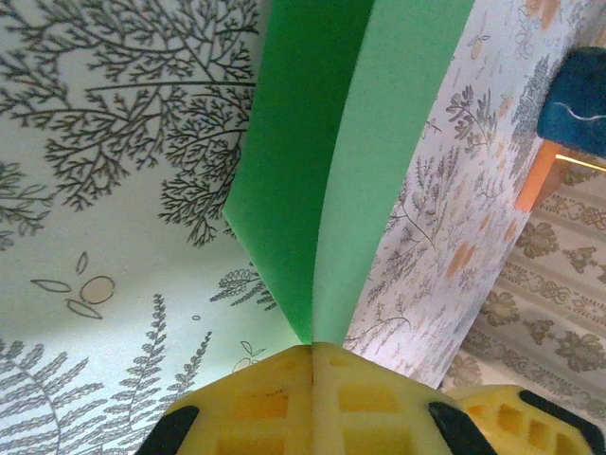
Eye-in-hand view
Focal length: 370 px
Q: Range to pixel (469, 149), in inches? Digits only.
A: 9.1
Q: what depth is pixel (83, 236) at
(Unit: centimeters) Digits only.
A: 7.5
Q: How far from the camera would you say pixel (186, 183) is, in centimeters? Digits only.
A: 8.7
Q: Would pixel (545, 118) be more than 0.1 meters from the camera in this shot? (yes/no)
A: Yes
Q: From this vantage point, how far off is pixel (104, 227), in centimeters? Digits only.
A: 7.7
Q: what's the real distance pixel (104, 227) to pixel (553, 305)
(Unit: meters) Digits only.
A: 0.727
